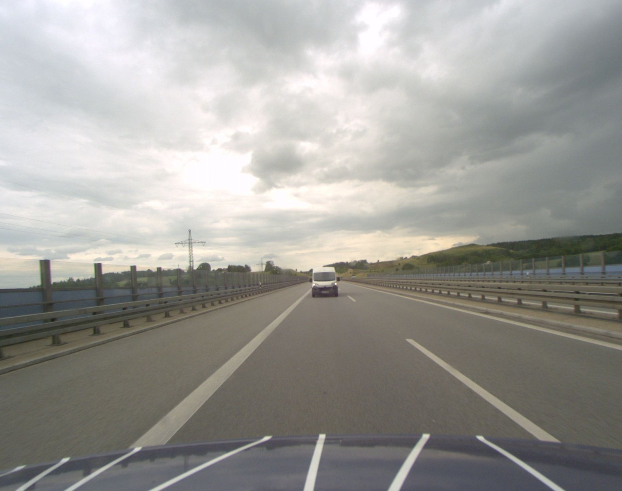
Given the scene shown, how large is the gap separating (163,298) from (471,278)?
4053cm

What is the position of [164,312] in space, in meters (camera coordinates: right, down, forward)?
(-5.72, 2.65, 12.02)

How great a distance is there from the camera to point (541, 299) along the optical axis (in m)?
9.63

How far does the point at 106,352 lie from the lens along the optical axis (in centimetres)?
745

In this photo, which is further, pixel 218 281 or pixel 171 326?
pixel 218 281

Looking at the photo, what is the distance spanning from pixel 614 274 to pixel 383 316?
21.2 m

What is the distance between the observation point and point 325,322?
10.9m

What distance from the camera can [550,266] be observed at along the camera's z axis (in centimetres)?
2929

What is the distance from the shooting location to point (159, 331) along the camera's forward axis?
1046 centimetres

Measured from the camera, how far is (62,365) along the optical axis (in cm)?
644

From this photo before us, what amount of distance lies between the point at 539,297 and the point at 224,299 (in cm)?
1610

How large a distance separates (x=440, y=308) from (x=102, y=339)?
12830 millimetres

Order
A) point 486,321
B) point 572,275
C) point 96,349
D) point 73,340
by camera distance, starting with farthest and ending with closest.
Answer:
point 572,275 → point 486,321 → point 73,340 → point 96,349

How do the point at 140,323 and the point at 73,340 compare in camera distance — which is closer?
the point at 73,340

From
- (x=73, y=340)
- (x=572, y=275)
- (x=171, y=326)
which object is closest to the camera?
(x=73, y=340)

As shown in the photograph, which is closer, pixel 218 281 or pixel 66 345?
pixel 66 345

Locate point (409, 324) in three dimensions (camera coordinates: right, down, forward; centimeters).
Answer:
(321, 257, 960)

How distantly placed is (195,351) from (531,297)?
10828mm

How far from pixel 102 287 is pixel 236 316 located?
17.1ft

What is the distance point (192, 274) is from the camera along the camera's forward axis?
18552 millimetres

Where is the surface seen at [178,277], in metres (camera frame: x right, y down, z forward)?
(-7.08, 1.75, 16.62)

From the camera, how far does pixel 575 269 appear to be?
2616 cm

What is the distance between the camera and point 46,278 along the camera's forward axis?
8.80 metres
